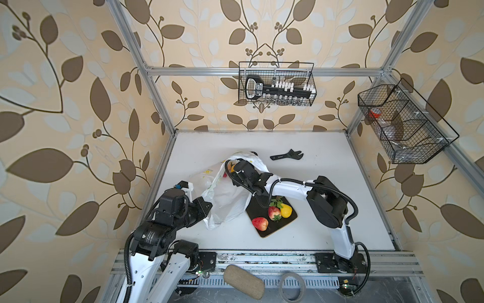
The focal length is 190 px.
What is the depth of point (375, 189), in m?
1.013
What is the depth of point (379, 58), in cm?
89.8
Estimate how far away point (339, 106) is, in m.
1.117
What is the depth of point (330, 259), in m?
0.756
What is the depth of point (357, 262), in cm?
74.8
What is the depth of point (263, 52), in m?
0.883
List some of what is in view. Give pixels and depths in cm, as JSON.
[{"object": "small yellow fake lemon", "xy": [286, 210], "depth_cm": 83.8}, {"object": "clear bottle red cap", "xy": [397, 146], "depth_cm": 73.3}, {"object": "grey tape roll", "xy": [301, 282], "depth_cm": 72.2}, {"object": "black socket set holder", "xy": [255, 87], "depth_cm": 85.5}, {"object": "black adjustable wrench", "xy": [297, 155], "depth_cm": 109.5}, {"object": "beige sponge block", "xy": [238, 277], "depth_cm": 68.9}]
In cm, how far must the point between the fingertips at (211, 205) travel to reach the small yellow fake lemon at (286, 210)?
34.9
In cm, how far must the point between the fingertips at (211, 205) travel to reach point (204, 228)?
8.7
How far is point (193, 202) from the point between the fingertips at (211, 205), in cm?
10.6
